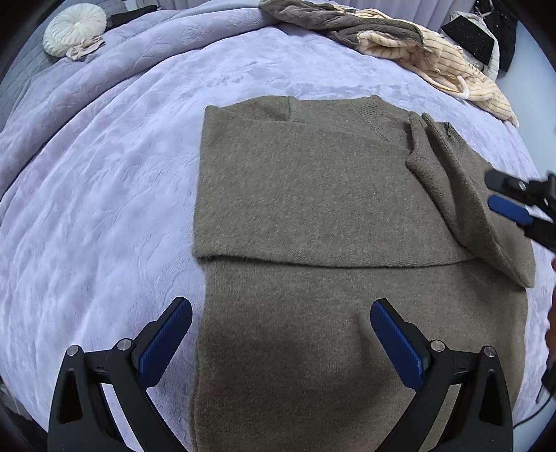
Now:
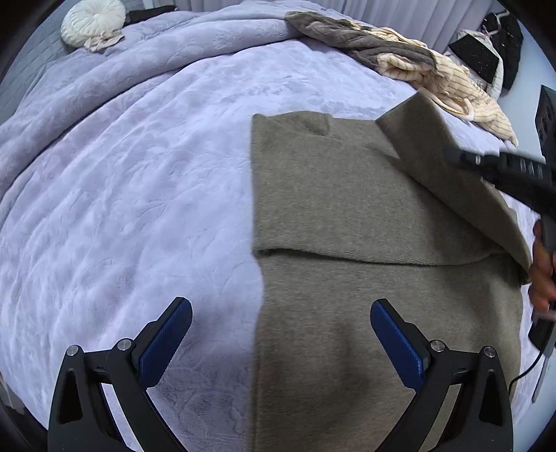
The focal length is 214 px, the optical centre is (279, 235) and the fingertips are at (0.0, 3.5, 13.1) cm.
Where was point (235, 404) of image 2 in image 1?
[184, 416]
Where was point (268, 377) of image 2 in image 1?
[205, 395]
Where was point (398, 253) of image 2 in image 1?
[368, 254]
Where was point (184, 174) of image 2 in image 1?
[136, 178]
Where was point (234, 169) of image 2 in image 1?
[183, 168]
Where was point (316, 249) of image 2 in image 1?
[257, 254]
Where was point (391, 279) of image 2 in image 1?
[360, 285]
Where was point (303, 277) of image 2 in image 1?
[247, 286]
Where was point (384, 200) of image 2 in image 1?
[354, 189]
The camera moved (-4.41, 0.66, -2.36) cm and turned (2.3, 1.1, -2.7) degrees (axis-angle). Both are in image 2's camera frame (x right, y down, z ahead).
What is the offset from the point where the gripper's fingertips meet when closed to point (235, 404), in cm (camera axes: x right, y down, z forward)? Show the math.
Match in image 1: (184, 416)
Lens distortion: too large to triangulate
Depth by eye ≈ 11.8 cm
Right of the camera ≈ -3.2 cm
Down from the camera ≈ 12.4 cm
Offset = (right, down, depth) - fingertips = (-3.2, 12.4, 11.8) - (0.0, 3.5, 13.1) = (-3.2, 8.9, -1.3) cm
Between the fingers? no
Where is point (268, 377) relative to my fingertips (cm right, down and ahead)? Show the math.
Match in image 1: (205, 395)
Lens distortion: too large to triangulate
Depth by eye ≈ 12.2 cm
Right of the camera ≈ -0.8 cm
Down from the camera ≈ 9.6 cm
Offset = (right, down, depth) - fingertips = (-0.8, 9.6, 12.2) - (0.0, 3.5, 13.1) = (-0.8, 6.1, -0.9) cm
Between the fingers? no
